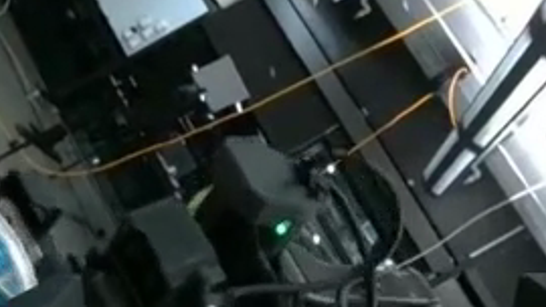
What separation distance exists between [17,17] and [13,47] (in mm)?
202

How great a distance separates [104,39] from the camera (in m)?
4.021

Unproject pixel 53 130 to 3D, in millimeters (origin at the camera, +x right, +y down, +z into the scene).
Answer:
(-1359, -141, 3991)

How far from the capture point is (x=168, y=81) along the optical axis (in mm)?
4085

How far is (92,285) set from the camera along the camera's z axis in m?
0.341

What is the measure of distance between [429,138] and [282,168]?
13.717ft

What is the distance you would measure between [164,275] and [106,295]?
0.148ft

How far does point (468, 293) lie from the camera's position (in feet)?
14.166

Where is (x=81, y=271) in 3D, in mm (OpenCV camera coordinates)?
(-102, 63, 340)

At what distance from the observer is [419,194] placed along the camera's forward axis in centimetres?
439.1

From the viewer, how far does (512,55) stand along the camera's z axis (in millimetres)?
2830

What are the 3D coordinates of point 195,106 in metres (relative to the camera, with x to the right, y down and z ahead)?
(-0.486, -0.287, 4.042)

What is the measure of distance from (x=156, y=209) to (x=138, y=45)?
375.0cm

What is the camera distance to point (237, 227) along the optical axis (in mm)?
382

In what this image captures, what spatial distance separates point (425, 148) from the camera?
14.602 feet

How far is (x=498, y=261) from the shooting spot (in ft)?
14.265
